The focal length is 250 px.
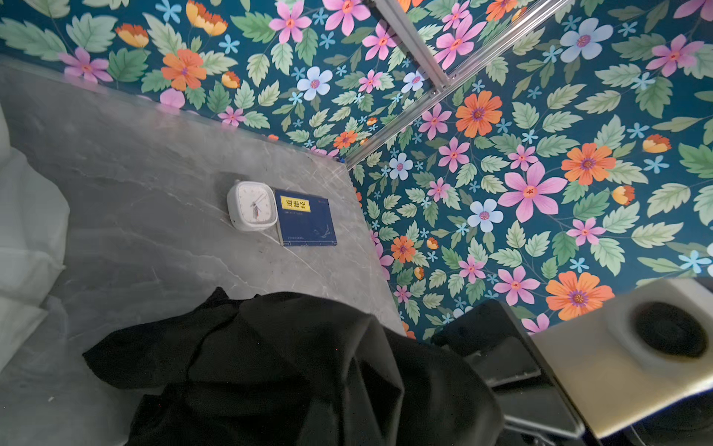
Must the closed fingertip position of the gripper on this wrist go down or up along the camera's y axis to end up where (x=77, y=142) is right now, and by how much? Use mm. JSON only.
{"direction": "up", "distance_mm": 166}

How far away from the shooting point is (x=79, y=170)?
0.35 meters

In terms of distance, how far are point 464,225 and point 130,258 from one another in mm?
782

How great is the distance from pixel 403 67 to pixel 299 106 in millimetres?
288

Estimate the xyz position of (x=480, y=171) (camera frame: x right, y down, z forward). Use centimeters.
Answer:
(39.7, -14.5, 71.5)

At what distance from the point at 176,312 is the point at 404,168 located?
738mm

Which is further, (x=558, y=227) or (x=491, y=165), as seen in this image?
(x=491, y=165)

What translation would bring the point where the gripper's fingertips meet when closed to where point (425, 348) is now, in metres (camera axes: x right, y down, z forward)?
(0.040, 0.004, 0.024)

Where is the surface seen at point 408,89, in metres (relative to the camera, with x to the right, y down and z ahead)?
(0.192, -0.373, 0.729)

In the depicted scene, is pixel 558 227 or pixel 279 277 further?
pixel 558 227

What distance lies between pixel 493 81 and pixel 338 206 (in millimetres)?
544

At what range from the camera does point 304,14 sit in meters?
0.45

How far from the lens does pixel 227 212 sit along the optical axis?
499 mm

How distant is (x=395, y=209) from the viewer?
2.910 ft

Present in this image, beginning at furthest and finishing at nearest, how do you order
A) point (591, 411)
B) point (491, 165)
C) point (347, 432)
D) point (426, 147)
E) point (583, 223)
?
1. point (426, 147)
2. point (491, 165)
3. point (583, 223)
4. point (591, 411)
5. point (347, 432)

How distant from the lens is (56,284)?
11.61 inches

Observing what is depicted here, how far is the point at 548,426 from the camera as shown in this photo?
12.4 centimetres

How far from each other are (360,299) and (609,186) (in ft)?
2.06

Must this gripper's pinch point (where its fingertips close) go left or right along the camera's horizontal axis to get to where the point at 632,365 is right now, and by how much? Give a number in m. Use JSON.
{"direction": "right", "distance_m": 0.143}

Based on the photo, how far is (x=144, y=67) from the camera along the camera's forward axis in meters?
0.43

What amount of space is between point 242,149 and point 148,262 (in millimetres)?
316

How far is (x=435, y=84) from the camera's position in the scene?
0.71m

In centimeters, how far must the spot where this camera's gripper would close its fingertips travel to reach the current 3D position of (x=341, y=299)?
56.5

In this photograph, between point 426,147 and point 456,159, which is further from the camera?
point 426,147

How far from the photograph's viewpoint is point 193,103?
0.52 meters

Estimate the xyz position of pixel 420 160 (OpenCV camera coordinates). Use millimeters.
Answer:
(256, -204, 825)

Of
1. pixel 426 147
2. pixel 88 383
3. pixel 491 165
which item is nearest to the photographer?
pixel 88 383
